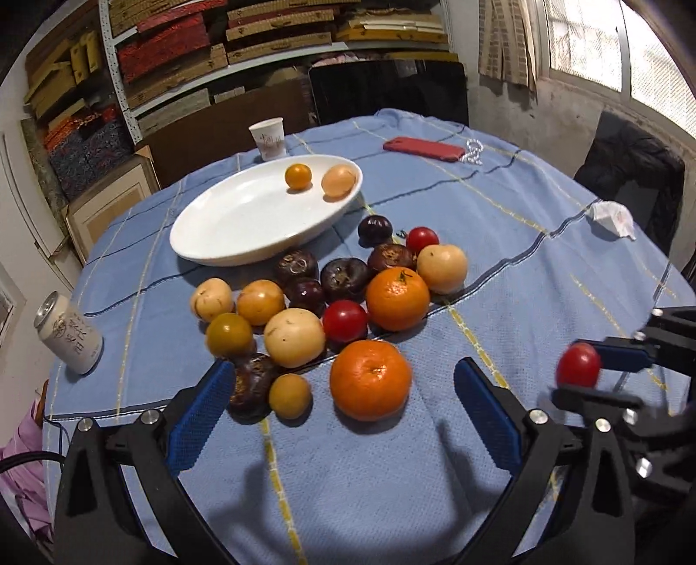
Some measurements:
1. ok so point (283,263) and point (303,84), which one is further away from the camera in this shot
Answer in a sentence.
It's point (303,84).
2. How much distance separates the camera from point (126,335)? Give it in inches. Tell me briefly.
Approximately 8.9in.
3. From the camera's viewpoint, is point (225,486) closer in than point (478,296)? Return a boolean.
true
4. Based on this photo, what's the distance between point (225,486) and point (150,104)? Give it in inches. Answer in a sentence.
I'd say 58.8in.
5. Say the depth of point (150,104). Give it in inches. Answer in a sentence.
Point (150,104) sits about 31.7in away.
